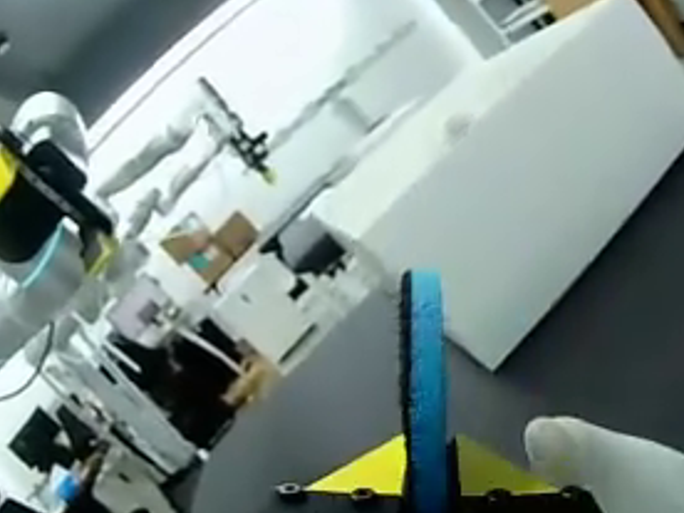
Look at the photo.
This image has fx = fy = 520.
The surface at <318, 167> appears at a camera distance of 4.24 metres.
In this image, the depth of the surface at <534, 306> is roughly 0.36 metres.
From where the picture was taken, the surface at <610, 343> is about 0.29 metres away.
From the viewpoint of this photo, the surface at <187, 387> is 4.01 metres away.
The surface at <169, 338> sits 4.33 metres from the camera.
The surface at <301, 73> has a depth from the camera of 4.50 metres.
